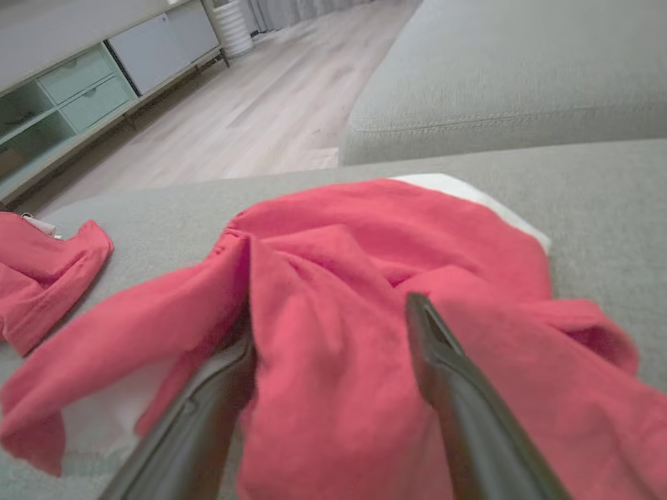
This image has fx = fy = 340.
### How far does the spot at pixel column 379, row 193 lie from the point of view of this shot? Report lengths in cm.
Maybe 16.2 cm.

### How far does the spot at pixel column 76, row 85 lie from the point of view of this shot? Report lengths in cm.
Maybe 178.3 cm.

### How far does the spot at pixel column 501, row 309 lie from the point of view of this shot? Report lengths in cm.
Maybe 10.1 cm.

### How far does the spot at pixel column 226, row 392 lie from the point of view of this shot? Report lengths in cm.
Maybe 7.9 cm.

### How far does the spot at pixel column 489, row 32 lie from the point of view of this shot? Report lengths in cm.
Maybe 48.3 cm.

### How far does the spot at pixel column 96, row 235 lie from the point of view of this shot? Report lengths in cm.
Maybe 33.0 cm.

